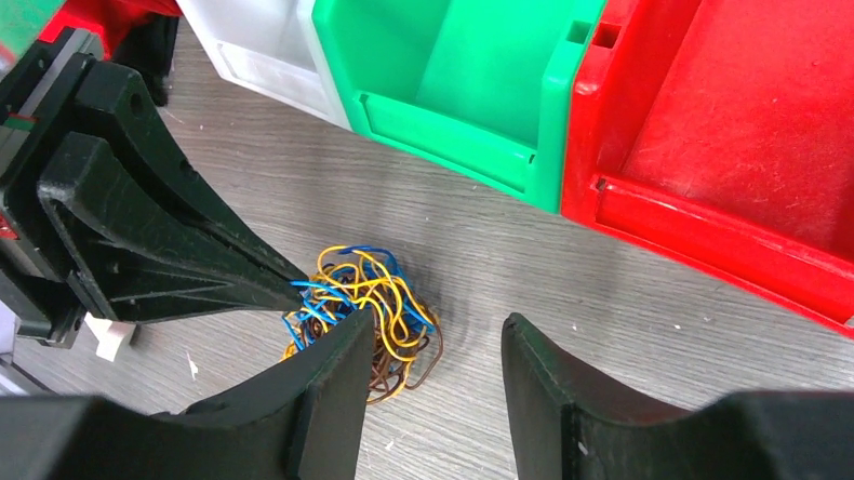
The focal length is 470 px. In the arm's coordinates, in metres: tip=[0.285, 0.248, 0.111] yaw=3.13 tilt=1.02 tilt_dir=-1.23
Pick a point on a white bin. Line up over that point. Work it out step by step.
White bin: at (256, 32)
Where the gripper would land: (533, 309)
Error right in the picture ≈ -0.170 m
Error up in the picture ≈ 0.175 m
Picture right, in the arm's axes = (cos(yaw), sin(yaw)) = (cos(3.13), sin(3.13)) = (-1.000, 0.012)
Picture up, in the arm's axes = (-sin(yaw), cos(yaw)) = (-0.012, -1.000)
Move = error right × picture right + error up × picture up = -0.170 × (-1.000, 0.012) + 0.175 × (-0.012, -1.000) = (0.168, -0.177) m
Goal = tip + move = (0.285, 0.248) + (0.168, -0.177) = (0.453, 0.071) m
Length of the move = √(0.168² + (-0.177)²) = 0.244 m
Lined up before the move (within 0.02 m)? 0.244 ≥ 0.02, so no
